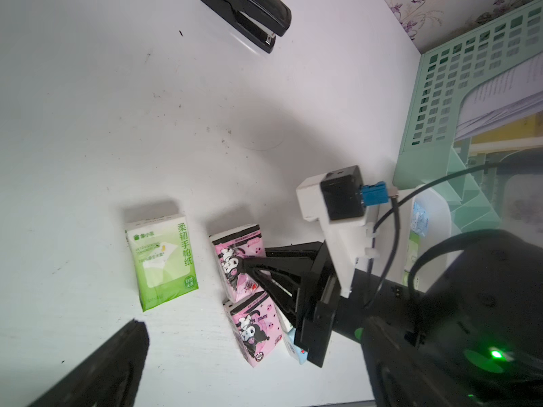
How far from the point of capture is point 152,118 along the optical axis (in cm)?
22.7

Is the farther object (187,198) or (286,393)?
(286,393)

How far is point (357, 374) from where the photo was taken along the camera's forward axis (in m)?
0.419

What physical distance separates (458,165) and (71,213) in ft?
1.974

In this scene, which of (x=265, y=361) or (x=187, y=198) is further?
(x=265, y=361)

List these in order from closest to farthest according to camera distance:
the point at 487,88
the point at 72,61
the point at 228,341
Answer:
1. the point at 72,61
2. the point at 228,341
3. the point at 487,88

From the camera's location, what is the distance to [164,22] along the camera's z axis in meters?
0.233

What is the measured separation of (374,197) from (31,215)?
0.271 m

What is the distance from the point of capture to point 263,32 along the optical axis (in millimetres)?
290

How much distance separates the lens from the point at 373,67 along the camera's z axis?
45.1cm

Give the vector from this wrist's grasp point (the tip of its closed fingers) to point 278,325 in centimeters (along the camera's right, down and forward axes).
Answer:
(1.5, 9.2, 19.0)

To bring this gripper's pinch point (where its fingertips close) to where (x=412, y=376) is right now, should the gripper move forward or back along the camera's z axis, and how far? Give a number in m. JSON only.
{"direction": "back", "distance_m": 0.024}

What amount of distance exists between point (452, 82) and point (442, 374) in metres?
0.581

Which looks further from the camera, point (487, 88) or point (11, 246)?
point (487, 88)

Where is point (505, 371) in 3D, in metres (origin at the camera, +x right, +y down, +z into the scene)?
(0.126, 0.085, 0.134)

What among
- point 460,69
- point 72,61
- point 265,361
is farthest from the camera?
point 460,69

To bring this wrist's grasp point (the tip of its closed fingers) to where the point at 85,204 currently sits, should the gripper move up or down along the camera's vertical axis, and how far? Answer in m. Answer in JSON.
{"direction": "up", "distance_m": 0.049}

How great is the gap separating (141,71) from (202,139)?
0.277ft

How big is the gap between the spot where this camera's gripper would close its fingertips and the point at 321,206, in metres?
0.100

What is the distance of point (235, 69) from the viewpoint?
28.1 centimetres

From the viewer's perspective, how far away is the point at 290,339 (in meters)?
0.300

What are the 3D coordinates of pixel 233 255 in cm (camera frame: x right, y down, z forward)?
(-4.3, 5.4, 24.9)

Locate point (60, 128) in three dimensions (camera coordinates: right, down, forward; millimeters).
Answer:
(-184, -61, 185)

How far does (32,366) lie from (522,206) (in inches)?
43.72

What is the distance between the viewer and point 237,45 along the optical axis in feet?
0.927

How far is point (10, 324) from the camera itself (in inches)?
6.64

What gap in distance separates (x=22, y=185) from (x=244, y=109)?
0.228m
